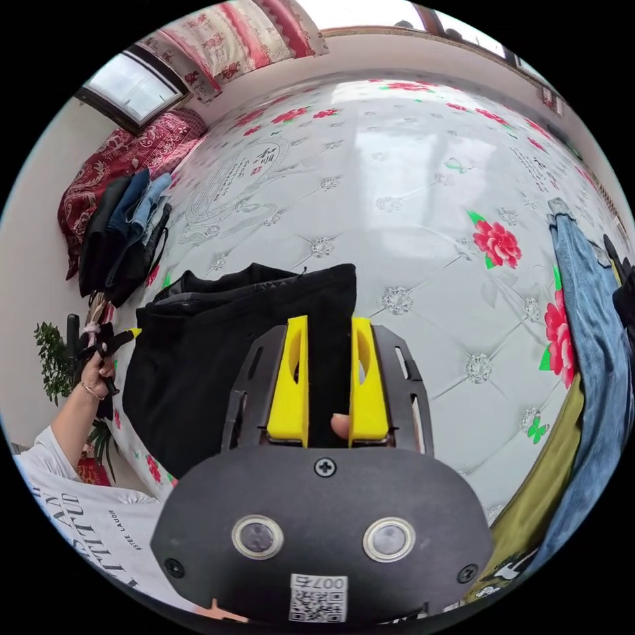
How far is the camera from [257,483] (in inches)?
1.55

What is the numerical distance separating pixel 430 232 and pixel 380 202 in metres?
0.082

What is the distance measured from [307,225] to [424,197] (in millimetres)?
175

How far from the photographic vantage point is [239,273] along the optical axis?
25.9 cm

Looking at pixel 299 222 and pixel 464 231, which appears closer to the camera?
pixel 464 231

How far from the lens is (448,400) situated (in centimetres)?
15.1

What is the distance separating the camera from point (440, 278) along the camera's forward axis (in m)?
0.177

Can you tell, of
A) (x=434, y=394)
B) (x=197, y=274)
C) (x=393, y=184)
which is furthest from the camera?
(x=197, y=274)

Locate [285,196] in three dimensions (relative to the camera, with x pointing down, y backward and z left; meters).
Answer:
(-0.219, -0.275, 0.057)

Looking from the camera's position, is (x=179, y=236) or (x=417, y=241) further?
(x=179, y=236)

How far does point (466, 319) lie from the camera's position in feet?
0.527

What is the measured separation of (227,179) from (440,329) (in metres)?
0.569

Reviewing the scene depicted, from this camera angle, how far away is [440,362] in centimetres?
16.2

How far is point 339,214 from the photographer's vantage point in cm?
23.3

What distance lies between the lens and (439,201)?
0.192m

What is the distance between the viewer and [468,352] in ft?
0.505

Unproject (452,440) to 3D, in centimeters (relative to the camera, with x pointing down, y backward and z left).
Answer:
(12.1, -13.9, -13.9)

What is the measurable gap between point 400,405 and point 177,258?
1.641 ft

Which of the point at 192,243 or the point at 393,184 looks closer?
the point at 393,184

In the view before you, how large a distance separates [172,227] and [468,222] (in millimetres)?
698

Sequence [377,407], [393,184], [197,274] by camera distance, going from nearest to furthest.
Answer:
[377,407]
[393,184]
[197,274]

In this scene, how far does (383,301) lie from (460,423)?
0.156 m

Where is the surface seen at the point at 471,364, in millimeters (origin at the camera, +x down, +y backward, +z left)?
(42, -151, -158)
